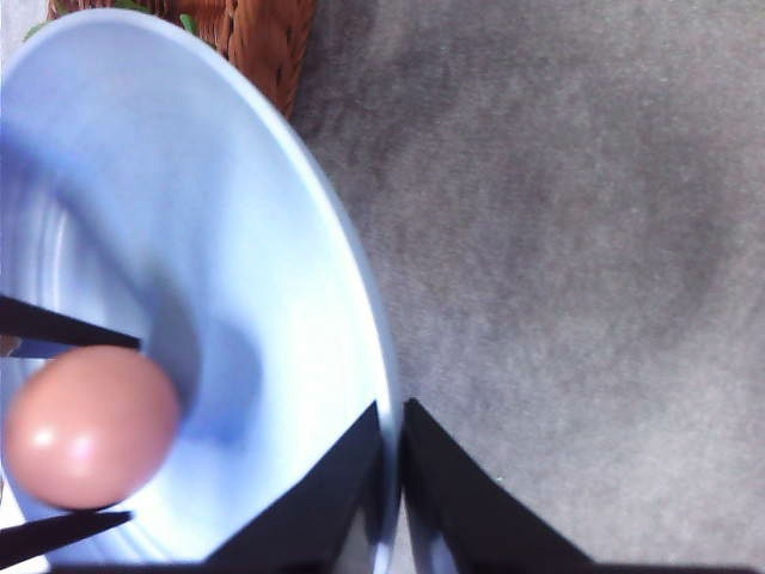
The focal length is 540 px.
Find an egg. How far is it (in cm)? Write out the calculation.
Position in the image: (91, 423)
Edges: (36, 372), (145, 481)
Apparent size = √((145 − 36)² + (481 − 372)²) = 154 px
True size ≈ 4.6 cm
Distance = focal length × true size / apparent size = 540 × 4.6 / 154 = 16.1 cm
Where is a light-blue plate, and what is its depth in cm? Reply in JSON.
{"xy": [171, 218], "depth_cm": 17.6}
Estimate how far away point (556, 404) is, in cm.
20.1
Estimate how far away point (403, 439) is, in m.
0.10
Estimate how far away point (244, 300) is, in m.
0.17
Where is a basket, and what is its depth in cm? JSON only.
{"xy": [258, 35], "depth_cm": 23.0}
